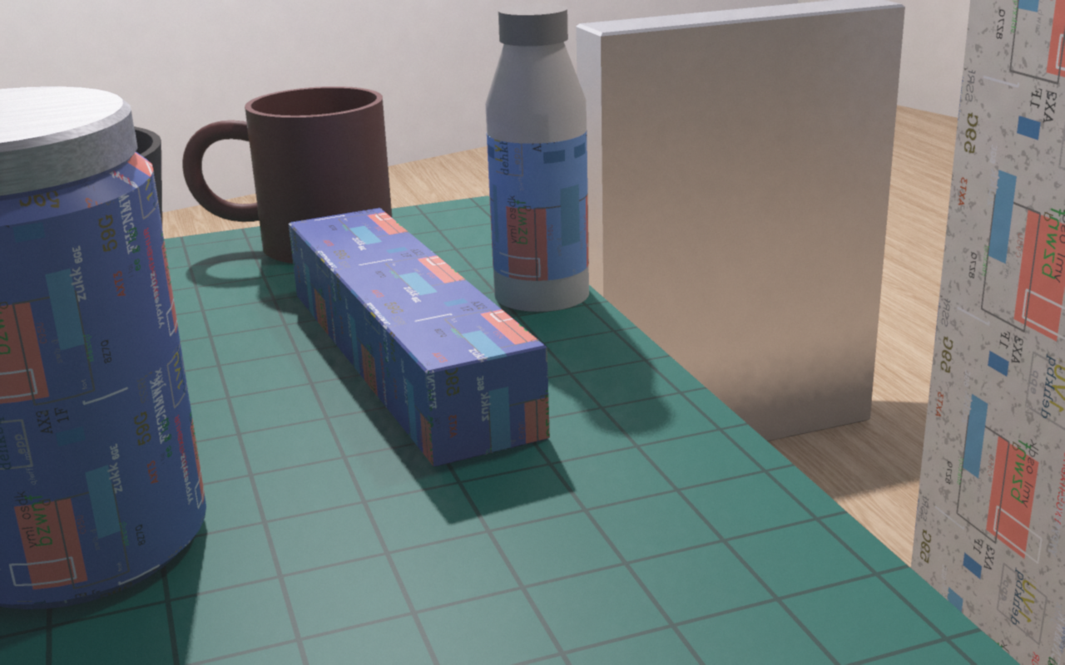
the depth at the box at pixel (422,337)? It's about 17.6in away.
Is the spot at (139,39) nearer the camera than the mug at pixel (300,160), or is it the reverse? The mug at pixel (300,160) is the nearer one.
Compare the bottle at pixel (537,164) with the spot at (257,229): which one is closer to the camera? That's the bottle at pixel (537,164).
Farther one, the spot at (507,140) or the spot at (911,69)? The spot at (911,69) sits farther back.
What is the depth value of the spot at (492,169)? The camera is 21.6in from the spot at (492,169).
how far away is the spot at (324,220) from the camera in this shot Its depth is about 22.7in.
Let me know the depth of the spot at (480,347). Somewhere near 17.2in.
